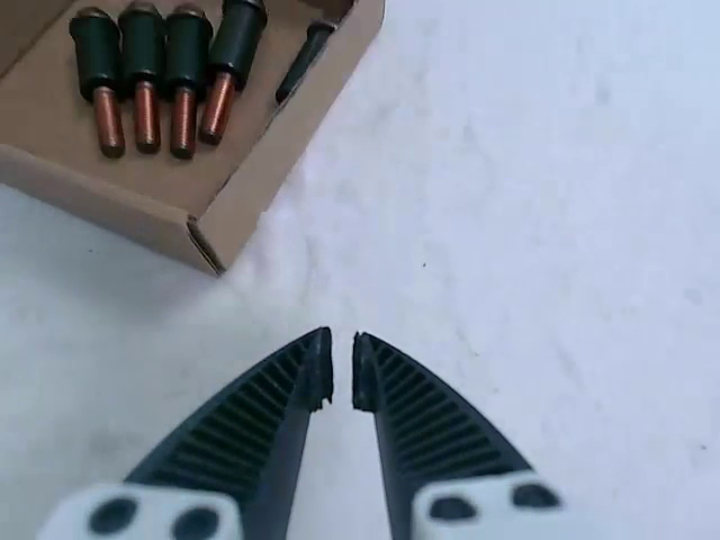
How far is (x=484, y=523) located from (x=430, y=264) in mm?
134

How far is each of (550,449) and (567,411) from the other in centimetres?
1.5

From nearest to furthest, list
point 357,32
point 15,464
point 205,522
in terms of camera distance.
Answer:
point 205,522 < point 15,464 < point 357,32

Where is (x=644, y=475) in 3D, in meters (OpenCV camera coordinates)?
(0.090, 0.067, 0.166)

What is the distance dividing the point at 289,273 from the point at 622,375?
128 mm

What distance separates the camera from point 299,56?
9.00 inches

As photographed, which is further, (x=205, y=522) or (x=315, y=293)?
(x=315, y=293)

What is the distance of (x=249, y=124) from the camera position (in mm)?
227

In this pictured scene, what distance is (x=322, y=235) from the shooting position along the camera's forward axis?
0.676ft

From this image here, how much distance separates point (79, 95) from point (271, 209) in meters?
0.113

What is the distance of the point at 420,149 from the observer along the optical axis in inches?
8.77

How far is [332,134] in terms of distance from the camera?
0.226 m

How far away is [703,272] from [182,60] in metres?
0.227

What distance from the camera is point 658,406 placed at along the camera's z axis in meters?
0.175

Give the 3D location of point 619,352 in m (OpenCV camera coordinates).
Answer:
(0.090, 0.030, 0.183)

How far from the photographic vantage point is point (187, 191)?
8.41 inches

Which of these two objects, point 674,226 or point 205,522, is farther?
point 674,226

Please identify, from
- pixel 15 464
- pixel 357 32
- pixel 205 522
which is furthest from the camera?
pixel 357 32

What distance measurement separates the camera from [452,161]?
22.0 cm

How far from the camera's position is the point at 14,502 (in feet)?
0.544

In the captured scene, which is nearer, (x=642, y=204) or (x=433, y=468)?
(x=433, y=468)

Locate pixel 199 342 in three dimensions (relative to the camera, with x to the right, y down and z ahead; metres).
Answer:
(-0.063, 0.027, 0.188)
